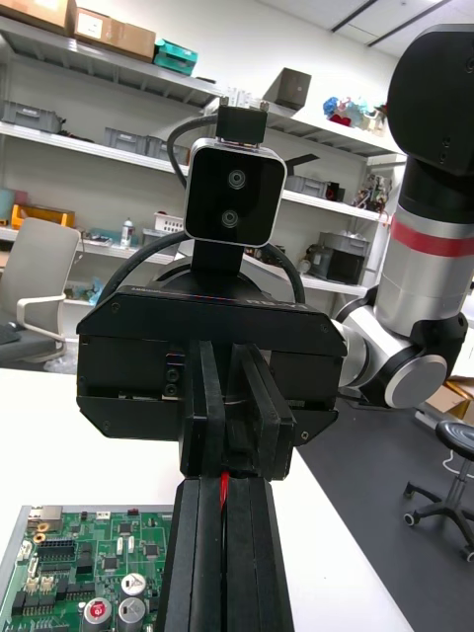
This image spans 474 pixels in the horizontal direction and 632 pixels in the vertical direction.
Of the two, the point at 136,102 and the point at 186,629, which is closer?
the point at 186,629

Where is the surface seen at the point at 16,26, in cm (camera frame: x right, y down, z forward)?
(-115.4, -153.4, 203.6)

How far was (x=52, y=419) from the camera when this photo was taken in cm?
74.3

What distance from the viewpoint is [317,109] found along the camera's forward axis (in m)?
2.83

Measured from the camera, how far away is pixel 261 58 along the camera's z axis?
266.1 centimetres

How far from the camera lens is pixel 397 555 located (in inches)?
58.30

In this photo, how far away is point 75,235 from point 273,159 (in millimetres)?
1803

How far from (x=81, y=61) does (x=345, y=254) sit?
217.4 centimetres

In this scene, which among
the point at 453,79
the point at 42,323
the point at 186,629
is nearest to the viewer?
the point at 186,629

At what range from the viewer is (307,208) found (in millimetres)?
3178

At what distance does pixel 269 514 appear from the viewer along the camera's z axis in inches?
3.68

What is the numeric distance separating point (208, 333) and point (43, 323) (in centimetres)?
173.7

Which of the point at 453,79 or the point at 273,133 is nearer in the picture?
the point at 453,79

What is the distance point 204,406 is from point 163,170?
2.66m

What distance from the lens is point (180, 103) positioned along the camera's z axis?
2.69m

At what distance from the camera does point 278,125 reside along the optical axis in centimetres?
279.8

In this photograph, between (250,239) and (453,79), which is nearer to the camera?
(250,239)

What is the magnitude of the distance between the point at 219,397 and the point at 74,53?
2685mm

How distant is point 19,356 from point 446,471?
229.8 cm

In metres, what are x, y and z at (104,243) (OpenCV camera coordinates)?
(-0.827, -0.455, 2.470)

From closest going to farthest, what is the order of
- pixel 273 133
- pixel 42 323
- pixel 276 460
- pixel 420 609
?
pixel 276 460 → pixel 420 609 → pixel 42 323 → pixel 273 133

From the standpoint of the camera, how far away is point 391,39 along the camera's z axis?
8.955ft

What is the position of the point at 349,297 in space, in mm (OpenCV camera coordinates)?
(960, -141, 3226)
